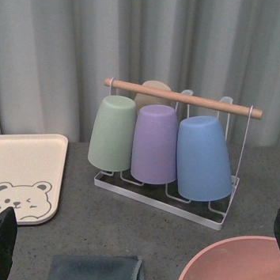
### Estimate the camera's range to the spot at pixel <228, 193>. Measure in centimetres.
46.1 centimetres

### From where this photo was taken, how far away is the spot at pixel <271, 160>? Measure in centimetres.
67.6 centimetres

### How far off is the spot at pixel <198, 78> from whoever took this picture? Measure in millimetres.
701 millimetres

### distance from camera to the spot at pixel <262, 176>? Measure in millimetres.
626 millimetres

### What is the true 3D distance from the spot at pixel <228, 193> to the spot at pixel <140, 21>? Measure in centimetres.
38.3 centimetres

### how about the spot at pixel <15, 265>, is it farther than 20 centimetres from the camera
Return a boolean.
True

